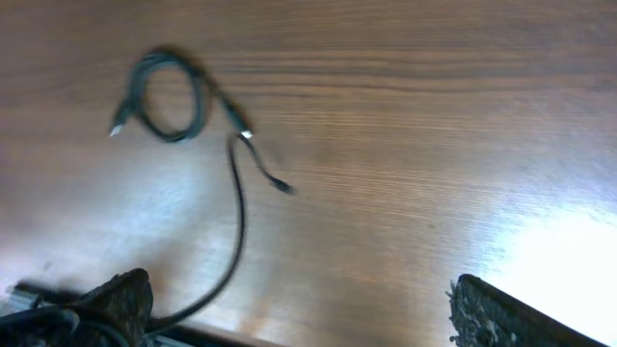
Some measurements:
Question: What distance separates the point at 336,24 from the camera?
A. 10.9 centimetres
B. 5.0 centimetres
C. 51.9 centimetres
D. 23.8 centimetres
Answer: D.

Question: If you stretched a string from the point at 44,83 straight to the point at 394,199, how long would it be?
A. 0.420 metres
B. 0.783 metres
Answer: A.

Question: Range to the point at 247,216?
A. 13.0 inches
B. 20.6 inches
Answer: A.

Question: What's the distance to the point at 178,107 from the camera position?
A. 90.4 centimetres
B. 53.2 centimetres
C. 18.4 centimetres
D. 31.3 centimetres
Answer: D.

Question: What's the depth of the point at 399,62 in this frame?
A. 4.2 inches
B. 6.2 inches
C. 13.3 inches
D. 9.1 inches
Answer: D.

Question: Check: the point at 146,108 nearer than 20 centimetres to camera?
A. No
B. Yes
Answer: A.

